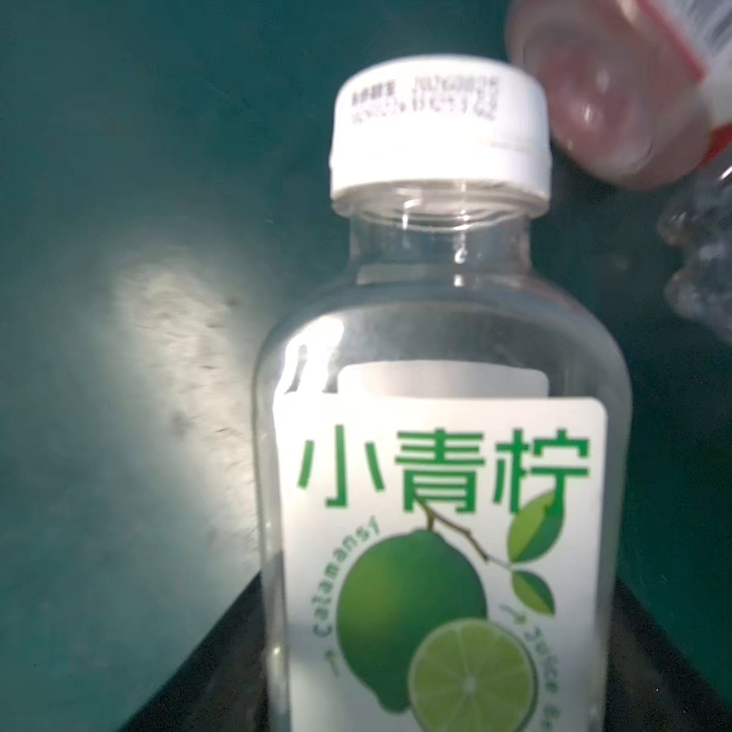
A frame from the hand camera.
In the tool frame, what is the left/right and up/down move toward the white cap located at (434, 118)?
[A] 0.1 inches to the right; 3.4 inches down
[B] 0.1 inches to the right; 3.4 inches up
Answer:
[B] 0.1 inches to the right; 3.4 inches up
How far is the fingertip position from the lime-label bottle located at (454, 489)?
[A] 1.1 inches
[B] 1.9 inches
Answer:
[B] 1.9 inches
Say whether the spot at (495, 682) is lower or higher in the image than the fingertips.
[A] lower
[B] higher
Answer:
[A] lower
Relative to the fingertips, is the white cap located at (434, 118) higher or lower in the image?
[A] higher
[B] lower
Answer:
[A] higher
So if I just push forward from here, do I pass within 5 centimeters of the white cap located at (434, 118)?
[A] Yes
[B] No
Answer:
[B] No
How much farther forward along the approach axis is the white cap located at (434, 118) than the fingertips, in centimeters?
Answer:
0.6 centimeters
